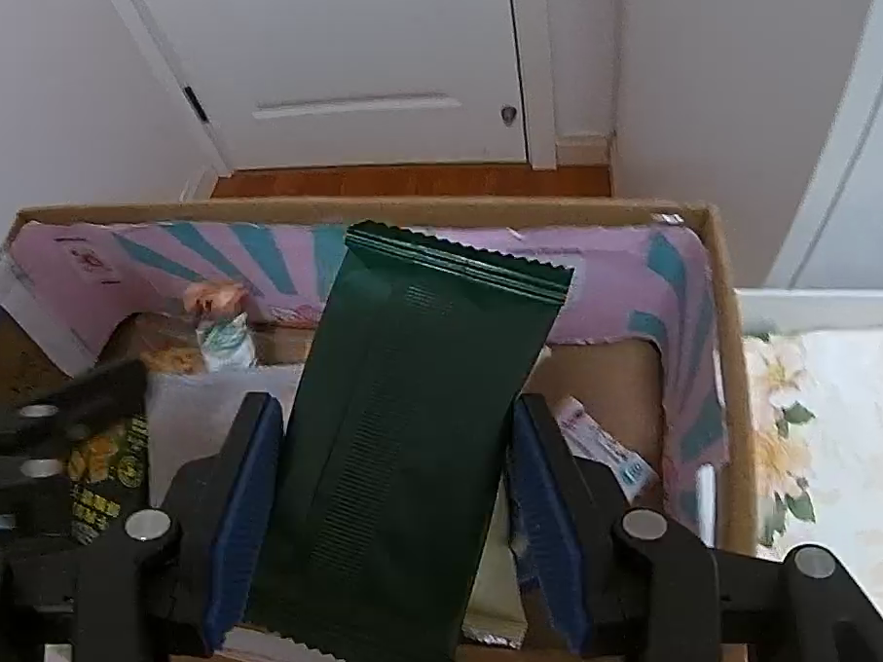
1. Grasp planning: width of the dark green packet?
1.7 inches.
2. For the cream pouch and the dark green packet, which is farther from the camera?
The cream pouch.
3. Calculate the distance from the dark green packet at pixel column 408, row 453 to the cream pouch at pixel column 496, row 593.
5.0 inches.
